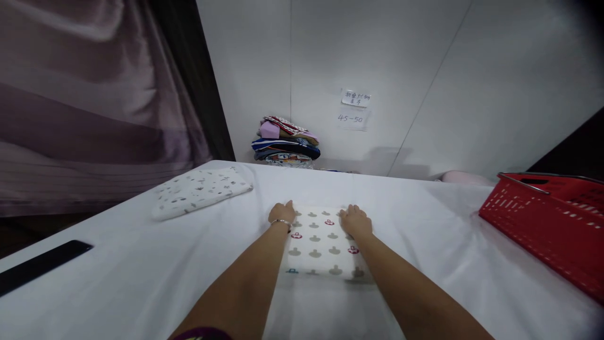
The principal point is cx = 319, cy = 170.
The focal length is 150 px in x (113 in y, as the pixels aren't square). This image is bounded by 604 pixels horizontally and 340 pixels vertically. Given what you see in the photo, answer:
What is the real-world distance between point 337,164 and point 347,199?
35.08 inches

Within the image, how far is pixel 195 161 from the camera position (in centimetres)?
137.2

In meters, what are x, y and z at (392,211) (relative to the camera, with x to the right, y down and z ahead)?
(0.299, 0.225, 0.602)

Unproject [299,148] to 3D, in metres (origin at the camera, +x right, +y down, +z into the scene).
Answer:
(-0.142, -0.203, 1.000)

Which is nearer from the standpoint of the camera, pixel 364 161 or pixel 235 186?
pixel 235 186

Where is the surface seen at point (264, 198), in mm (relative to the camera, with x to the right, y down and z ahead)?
(-225, 150, 588)

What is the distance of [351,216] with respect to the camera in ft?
1.553

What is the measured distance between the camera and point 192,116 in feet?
4.227

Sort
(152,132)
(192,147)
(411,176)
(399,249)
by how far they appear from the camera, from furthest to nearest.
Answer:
(411,176), (192,147), (152,132), (399,249)

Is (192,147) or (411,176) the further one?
(411,176)

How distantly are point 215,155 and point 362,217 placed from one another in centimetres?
185.4

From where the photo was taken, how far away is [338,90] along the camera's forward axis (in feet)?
3.457

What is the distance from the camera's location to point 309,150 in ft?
3.355

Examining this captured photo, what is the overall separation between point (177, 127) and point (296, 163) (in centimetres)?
101.2

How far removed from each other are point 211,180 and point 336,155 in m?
1.045

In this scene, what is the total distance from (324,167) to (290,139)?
0.608m

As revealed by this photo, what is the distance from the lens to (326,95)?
106.8cm

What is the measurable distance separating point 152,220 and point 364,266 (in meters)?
0.634

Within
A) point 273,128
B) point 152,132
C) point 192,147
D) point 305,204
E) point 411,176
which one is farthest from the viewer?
point 411,176

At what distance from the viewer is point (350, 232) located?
1.360 ft

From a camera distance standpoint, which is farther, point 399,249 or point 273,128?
point 273,128

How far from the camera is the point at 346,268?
334 millimetres

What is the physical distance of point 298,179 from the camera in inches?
28.69
